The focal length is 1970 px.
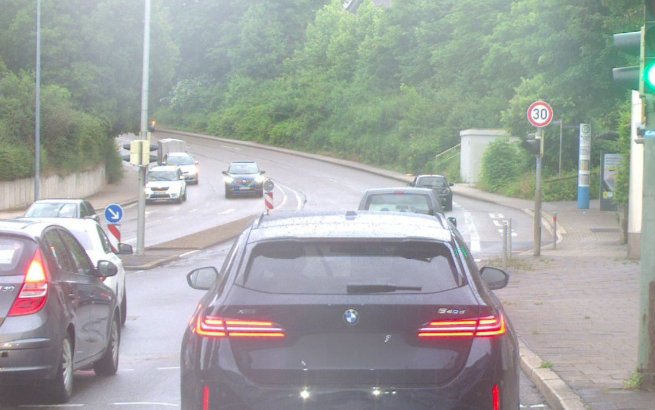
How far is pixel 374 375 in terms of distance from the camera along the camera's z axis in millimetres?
9660

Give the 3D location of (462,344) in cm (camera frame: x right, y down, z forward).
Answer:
(67, 69, 978)

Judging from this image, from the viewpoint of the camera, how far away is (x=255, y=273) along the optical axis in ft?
32.2

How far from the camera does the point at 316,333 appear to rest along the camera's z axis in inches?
380

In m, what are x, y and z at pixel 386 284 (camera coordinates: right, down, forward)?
(0.29, 0.39, 9.76)

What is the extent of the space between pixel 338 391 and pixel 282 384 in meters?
0.29

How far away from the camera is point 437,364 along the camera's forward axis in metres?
9.74

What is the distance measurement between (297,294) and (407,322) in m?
0.57

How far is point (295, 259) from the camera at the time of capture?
9.85 m

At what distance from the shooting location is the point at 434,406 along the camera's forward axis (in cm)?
972

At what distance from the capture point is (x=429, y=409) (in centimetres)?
963

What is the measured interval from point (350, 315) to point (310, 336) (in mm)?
222

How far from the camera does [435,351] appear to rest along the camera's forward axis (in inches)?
383

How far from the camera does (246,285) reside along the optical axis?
32.1 feet

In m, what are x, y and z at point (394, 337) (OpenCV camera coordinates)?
(0.33, 0.65, 9.70)
